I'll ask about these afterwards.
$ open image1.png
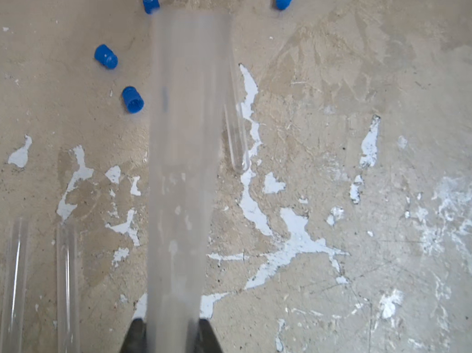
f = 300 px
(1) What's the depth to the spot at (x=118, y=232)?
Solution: 22.8 cm.
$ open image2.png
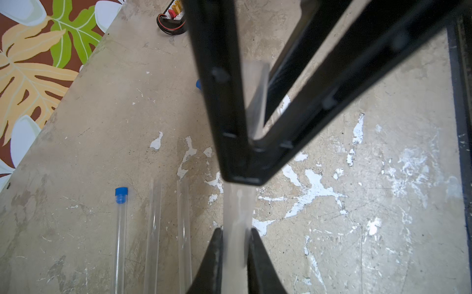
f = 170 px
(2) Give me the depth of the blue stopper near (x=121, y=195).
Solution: 24.7 cm.
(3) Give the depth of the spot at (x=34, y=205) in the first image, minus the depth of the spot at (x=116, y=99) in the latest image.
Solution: -11.2 cm.
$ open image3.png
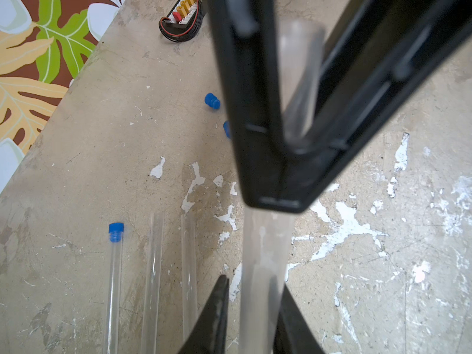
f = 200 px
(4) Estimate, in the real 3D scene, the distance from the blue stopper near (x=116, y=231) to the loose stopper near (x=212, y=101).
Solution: 20.2 cm.
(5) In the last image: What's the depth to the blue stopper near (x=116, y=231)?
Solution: 26.1 cm.
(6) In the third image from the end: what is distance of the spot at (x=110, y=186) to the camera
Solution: 23.9 cm.
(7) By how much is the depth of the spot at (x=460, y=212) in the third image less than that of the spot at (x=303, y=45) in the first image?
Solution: 12.3 cm.
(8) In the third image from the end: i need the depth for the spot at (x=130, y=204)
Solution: 23.5 cm.
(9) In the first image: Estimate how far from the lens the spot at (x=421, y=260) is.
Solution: 22.7 cm.
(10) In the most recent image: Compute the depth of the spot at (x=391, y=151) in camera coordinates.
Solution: 19.4 cm.
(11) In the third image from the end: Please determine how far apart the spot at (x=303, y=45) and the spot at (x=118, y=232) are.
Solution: 21.8 cm.
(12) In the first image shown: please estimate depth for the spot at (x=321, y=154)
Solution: 25.0 cm.
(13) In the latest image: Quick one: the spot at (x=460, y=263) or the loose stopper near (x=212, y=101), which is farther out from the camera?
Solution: The loose stopper near (x=212, y=101).
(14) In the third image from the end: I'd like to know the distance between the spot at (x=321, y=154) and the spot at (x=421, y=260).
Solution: 8.7 cm.
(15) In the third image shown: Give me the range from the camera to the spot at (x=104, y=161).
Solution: 33.2 cm.
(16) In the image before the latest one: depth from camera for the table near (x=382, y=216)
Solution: 17.2 cm.
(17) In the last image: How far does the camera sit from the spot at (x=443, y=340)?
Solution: 14.0 cm.
